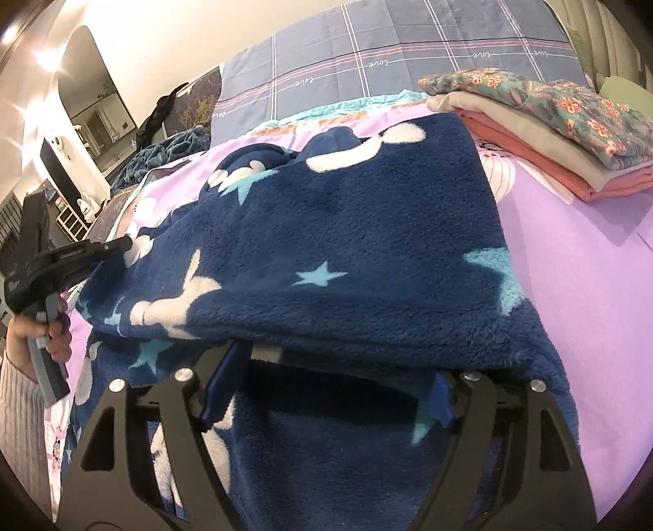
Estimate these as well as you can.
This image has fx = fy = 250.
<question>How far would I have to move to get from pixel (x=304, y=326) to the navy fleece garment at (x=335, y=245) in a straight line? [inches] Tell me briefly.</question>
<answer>roughly 1.7 inches</answer>
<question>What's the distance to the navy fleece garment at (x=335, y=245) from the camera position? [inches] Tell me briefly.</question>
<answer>It's roughly 4.7 inches from the lens.</answer>
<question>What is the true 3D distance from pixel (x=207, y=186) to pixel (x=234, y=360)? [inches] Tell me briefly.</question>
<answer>It comes to 9.4 inches.</answer>
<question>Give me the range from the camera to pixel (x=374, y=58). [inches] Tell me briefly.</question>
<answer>23.8 inches, roughly.</answer>
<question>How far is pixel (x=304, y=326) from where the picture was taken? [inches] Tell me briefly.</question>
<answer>It's roughly 3.7 inches from the lens.</answer>
